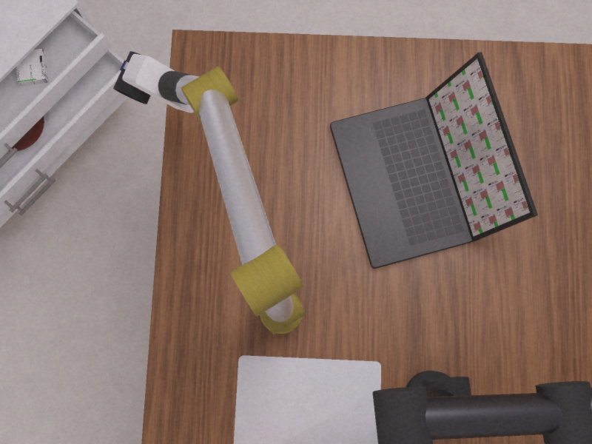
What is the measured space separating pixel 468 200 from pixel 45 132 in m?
1.190

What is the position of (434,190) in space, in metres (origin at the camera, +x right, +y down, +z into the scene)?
(0.277, -0.063, 1.357)

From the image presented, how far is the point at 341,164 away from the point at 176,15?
1144 millimetres

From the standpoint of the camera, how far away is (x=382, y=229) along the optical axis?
1343 mm

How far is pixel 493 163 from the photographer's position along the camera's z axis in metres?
1.236

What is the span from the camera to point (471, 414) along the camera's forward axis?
0.991m

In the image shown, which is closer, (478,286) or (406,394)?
(406,394)

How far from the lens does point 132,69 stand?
3.830 ft

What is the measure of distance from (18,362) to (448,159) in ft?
4.690

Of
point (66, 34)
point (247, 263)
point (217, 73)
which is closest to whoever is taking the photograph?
point (247, 263)

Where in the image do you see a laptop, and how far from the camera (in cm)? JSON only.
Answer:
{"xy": [433, 169], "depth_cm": 136.4}

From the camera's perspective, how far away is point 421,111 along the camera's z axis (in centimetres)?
138.7

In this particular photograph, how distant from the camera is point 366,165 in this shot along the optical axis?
1367 millimetres

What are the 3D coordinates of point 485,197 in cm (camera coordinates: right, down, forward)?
(35.7, -4.7, 127.7)

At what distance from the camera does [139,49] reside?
2.214m

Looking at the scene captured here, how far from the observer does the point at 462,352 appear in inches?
51.60

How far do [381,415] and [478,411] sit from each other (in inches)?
5.68
